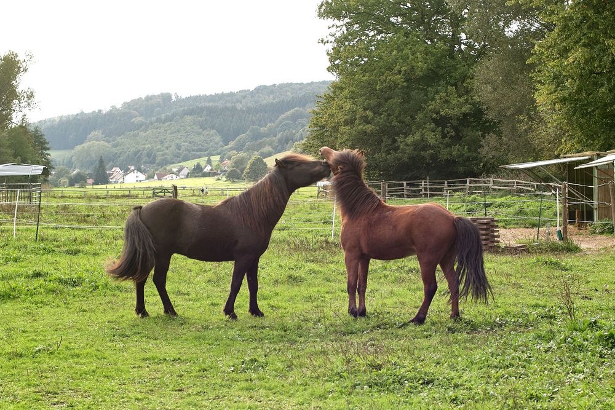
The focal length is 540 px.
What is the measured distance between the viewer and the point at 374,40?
32.3 m

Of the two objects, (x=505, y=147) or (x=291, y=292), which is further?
(x=505, y=147)

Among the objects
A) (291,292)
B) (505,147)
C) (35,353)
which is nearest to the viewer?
(35,353)

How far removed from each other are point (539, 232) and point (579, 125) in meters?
3.75

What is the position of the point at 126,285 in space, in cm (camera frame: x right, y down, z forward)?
(-313, 139, 938)

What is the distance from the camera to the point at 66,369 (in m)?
5.08

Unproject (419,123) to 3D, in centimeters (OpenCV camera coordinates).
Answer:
(631, -460, 3055)

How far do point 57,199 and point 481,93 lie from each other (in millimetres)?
23857

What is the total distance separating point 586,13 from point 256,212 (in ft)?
43.4

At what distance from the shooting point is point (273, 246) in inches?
543

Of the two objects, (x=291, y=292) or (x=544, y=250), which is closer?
(x=291, y=292)

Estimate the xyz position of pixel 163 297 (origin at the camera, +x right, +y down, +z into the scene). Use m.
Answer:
(-1.92, 1.24, 7.28)

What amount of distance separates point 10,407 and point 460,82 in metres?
29.8

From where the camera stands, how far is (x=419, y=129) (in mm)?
30531

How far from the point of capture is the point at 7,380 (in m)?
4.74

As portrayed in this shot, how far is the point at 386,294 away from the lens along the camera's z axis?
8812 millimetres

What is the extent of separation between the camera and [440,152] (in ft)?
99.0

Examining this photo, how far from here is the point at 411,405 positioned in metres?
4.05

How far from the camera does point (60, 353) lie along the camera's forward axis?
5.54 metres

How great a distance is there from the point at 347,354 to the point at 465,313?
253 centimetres

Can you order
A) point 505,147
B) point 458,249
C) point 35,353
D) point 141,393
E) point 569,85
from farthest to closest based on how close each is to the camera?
point 505,147 → point 569,85 → point 458,249 → point 35,353 → point 141,393

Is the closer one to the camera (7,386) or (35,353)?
(7,386)

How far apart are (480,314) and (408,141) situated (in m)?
23.7
